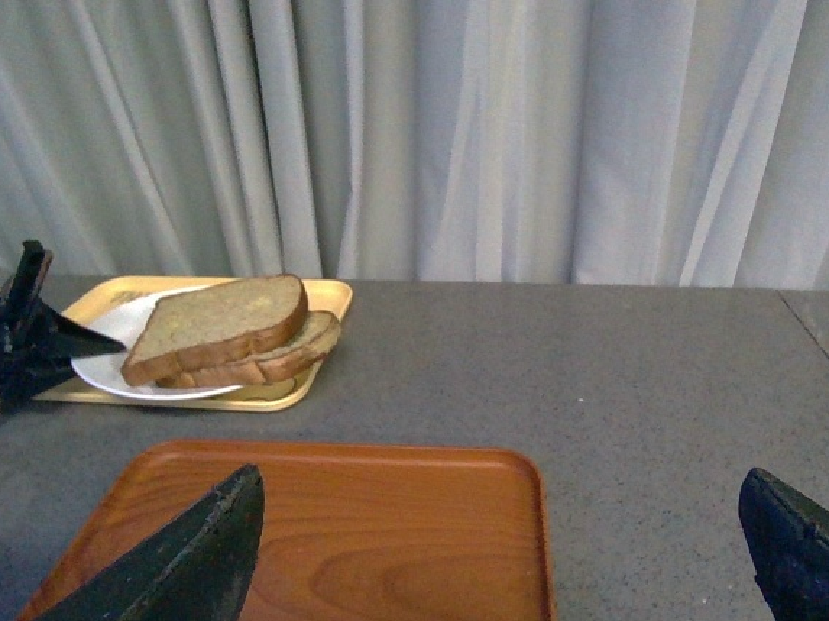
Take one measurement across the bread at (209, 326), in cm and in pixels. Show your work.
Real size ≈ 14.8 cm
Opposite edges: (134, 346), (307, 300)
Size in the image = √((307 - 134)² + (346 - 300)²) = 179 px
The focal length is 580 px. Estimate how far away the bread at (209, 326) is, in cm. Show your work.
Depth = focal length × real size / size in the image = 580 × 14.8 / 179 = 48.0 cm
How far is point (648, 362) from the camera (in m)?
0.549
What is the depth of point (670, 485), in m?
0.420
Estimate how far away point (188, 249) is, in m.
0.710
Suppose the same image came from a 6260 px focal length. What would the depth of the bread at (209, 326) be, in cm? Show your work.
Depth = focal length × real size / size in the image = 6260 × 14.8 / 179 = 517.6 cm
